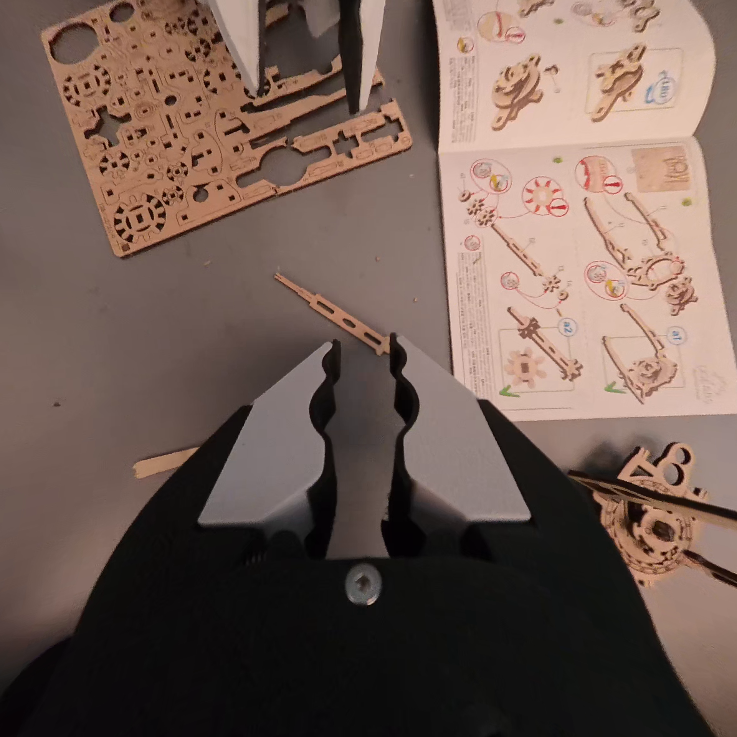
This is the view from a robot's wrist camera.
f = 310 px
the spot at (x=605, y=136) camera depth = 173 mm
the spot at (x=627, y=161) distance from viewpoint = 171 mm
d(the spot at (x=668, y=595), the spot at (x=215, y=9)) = 301 mm
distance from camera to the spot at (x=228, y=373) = 170 mm
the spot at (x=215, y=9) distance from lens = 101 mm
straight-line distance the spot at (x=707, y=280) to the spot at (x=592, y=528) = 186 mm
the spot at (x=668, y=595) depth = 148 mm
